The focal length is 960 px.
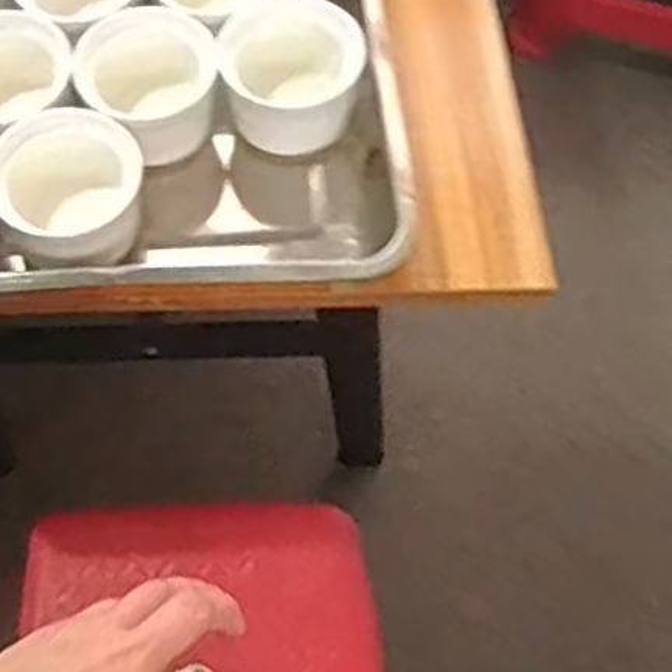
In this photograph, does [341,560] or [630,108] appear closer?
[341,560]

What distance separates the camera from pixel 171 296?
2.069 ft

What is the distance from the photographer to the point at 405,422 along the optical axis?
1.385 meters

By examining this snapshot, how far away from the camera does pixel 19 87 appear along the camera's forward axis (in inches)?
26.94

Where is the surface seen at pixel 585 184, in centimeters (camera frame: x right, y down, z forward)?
(38.6, -24.5, 156.5)

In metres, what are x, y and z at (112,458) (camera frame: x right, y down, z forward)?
(-0.310, 0.166, 1.331)

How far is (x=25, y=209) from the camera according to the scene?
2.073 ft

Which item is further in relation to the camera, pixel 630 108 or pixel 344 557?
pixel 630 108

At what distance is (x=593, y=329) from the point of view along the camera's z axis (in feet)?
5.072

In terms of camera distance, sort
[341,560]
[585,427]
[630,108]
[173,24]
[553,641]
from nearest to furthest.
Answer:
[173,24], [341,560], [553,641], [585,427], [630,108]

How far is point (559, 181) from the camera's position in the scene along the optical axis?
1.570m

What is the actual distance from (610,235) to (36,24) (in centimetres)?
111.2

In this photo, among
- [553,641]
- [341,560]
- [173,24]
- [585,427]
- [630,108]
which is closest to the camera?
[173,24]

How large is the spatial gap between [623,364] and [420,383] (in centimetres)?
33.2

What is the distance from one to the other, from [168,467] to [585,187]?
77.8 cm

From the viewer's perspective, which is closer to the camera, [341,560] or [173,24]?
[173,24]

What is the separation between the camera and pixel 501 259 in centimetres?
67.0

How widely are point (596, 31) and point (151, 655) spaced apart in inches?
54.35

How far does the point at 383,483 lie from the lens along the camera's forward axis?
4.559 ft

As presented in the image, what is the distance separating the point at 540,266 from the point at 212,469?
786 mm

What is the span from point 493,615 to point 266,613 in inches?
20.84

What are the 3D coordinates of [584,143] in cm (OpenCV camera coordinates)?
(38.8, -31.1, 157.2)

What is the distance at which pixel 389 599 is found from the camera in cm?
133.8
